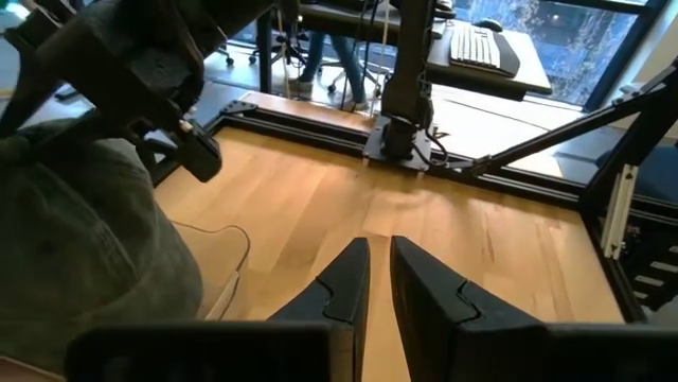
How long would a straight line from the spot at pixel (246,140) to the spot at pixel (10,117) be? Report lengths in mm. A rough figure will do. Roughly 486 mm.
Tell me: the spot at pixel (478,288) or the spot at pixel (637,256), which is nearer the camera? The spot at pixel (478,288).
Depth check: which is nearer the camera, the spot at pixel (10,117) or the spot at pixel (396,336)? The spot at pixel (10,117).
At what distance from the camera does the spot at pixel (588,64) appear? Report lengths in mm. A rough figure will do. Roughly 2964 mm.
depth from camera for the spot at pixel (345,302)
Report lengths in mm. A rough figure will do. Roughly 65 mm.
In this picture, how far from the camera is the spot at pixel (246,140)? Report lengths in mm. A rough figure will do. Roughly 695 mm.
